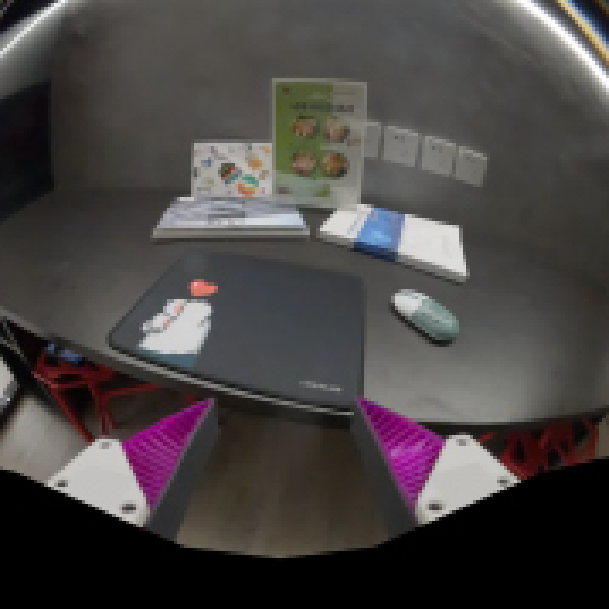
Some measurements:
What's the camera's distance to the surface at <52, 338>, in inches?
about 14.2 inches
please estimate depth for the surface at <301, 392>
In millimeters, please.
about 348 millimeters
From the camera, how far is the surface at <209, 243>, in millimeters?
about 648 millimeters
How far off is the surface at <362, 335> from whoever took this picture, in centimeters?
about 44.3 centimeters
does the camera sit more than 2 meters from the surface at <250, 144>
no
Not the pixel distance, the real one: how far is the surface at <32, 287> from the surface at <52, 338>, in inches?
about 7.3 inches
